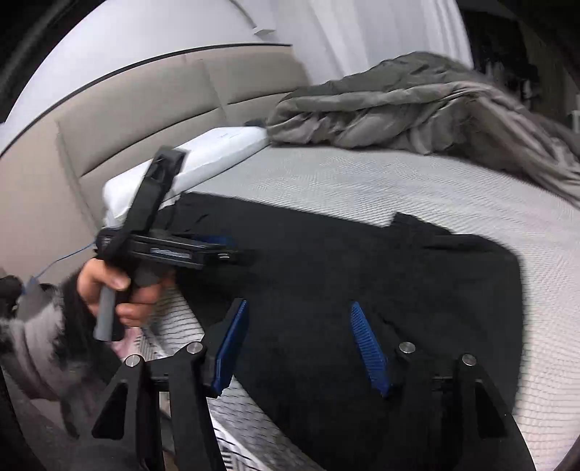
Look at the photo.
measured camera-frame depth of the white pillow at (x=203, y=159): 82.3 cm
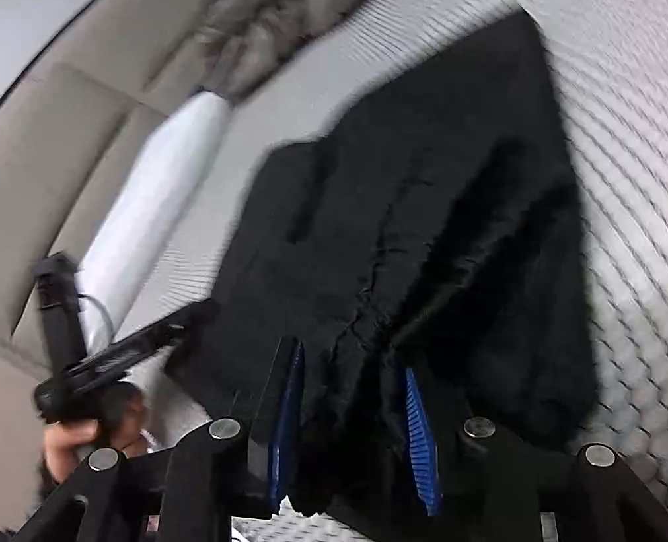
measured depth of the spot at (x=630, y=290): 12.5 cm
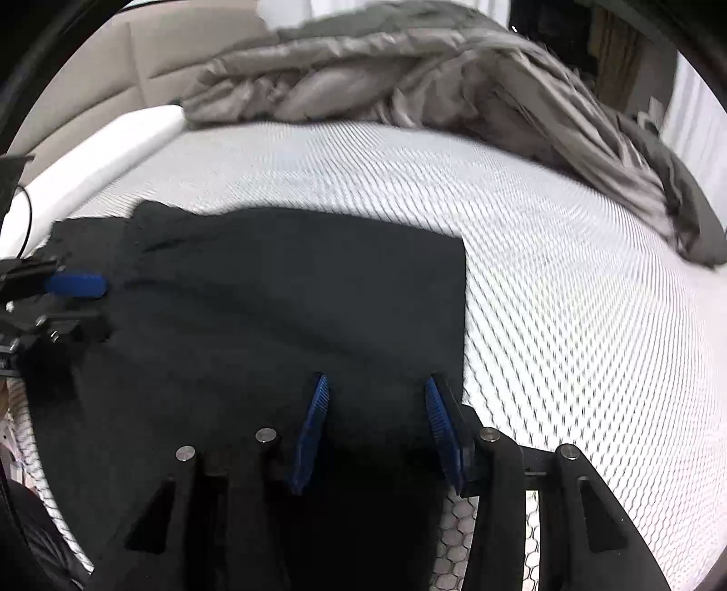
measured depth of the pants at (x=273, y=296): 17.8 cm
